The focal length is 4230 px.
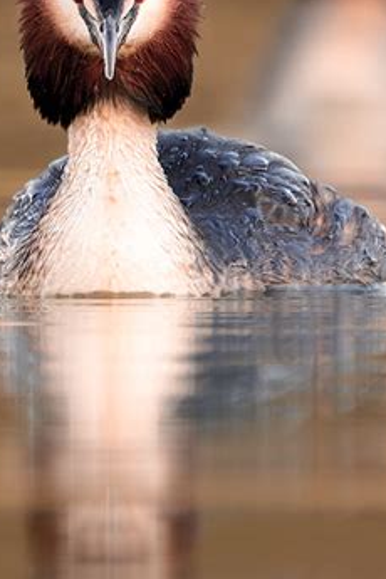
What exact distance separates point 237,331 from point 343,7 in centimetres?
1626

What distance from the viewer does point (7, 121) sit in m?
25.2

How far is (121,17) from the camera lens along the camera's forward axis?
14818 millimetres

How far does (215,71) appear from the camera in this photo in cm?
3113

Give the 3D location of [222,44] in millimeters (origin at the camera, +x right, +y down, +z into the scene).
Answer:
(231, -1925, 33207)

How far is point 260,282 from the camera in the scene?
49.3ft

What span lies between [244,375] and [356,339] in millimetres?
1143

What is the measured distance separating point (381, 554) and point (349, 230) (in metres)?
5.73

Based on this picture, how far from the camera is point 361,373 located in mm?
12880

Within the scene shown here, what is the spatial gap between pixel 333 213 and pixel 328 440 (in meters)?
4.13

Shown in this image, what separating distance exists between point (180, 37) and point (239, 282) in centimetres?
94

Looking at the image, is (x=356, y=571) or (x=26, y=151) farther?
(x=26, y=151)

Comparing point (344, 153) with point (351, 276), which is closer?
point (351, 276)

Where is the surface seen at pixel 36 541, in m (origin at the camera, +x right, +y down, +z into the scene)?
(-0.37, 0.59, 9.93)

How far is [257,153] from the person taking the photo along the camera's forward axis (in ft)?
51.5

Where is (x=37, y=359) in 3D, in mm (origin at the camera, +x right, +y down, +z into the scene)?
(-481, 218, 13109)

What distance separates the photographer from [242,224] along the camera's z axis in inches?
596

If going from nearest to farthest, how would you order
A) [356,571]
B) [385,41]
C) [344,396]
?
[356,571]
[344,396]
[385,41]

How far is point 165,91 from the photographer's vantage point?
15131mm

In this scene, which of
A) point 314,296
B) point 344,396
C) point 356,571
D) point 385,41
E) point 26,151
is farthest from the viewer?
point 385,41

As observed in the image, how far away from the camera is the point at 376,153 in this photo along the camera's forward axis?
23986mm

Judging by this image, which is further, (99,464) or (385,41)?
(385,41)

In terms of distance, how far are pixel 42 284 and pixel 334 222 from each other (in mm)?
1229
